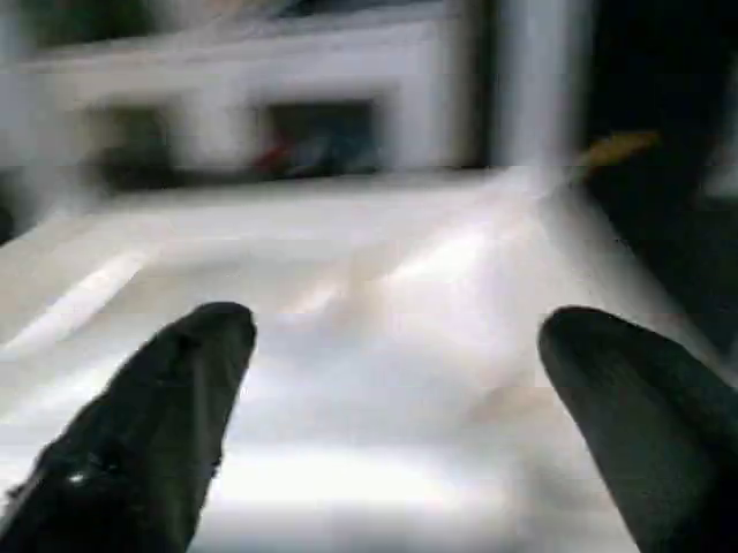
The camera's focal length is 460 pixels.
* **the spot at (612, 453) z-depth:** 3in
* **the spot at (623, 145) z-depth:** 21in
* **camera depth of the spot at (652, 457):** 3in
* **direct distance the spot at (623, 145)–the spot at (670, 363):** 21in
* **depth to the spot at (670, 363):** 3in
